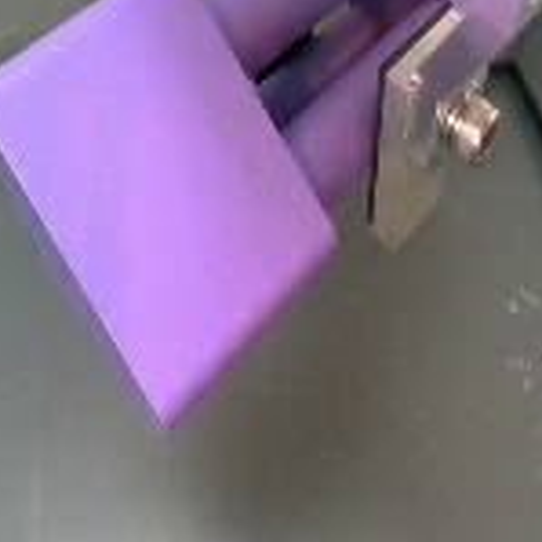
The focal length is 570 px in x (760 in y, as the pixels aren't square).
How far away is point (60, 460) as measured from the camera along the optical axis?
217 millimetres

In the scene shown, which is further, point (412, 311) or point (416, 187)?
point (412, 311)

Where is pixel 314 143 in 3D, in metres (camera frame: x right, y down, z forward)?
(0.009, -0.019, 0.114)

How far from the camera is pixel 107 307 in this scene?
3.55 inches

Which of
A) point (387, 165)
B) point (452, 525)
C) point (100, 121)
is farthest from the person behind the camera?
point (452, 525)

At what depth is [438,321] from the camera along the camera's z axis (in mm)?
241

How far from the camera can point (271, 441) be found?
0.718ft

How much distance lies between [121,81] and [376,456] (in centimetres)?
15.7

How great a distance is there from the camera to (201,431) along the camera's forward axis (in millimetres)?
221

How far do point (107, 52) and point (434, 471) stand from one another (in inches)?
6.71

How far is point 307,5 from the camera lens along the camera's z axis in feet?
0.387

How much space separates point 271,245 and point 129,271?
0.078 feet

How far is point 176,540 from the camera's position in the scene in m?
0.204

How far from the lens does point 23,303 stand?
0.246 m

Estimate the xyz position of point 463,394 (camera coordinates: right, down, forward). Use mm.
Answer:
(79, 38, 227)

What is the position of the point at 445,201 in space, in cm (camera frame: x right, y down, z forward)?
(8.5, -2.5, 27.0)

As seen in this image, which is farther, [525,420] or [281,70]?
[525,420]

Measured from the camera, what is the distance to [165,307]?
0.092 metres

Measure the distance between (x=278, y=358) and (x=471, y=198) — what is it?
0.375 ft

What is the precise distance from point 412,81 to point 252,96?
0.098 feet

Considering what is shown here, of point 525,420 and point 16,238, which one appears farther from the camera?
point 16,238

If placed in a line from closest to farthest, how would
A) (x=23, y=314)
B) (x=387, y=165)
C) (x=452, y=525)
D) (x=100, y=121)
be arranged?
(x=100, y=121) < (x=387, y=165) < (x=452, y=525) < (x=23, y=314)
